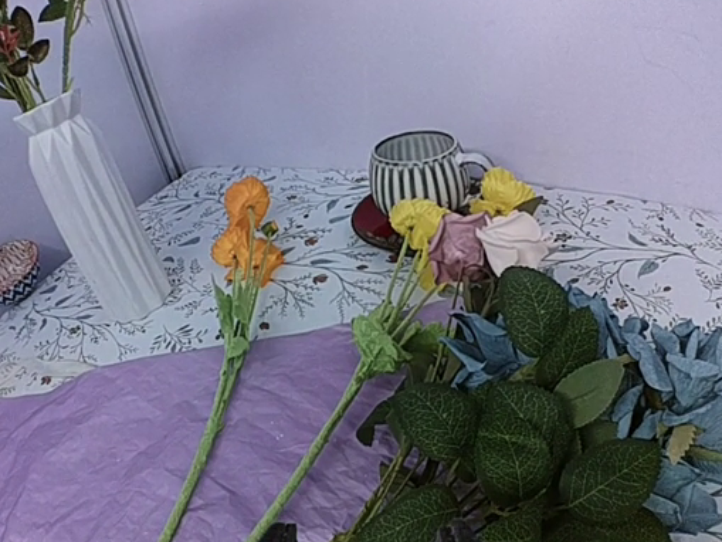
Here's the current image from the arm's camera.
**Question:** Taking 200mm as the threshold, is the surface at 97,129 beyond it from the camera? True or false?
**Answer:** True.

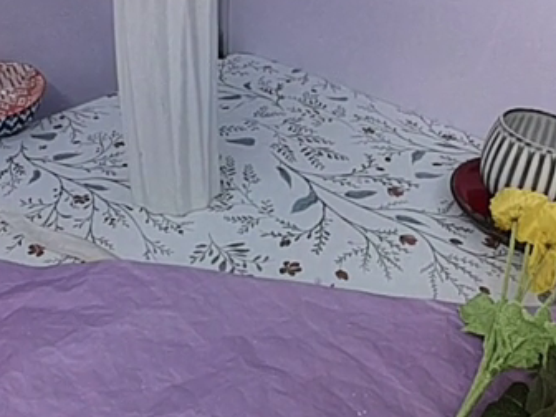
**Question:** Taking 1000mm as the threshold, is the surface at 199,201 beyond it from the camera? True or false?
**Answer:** False.

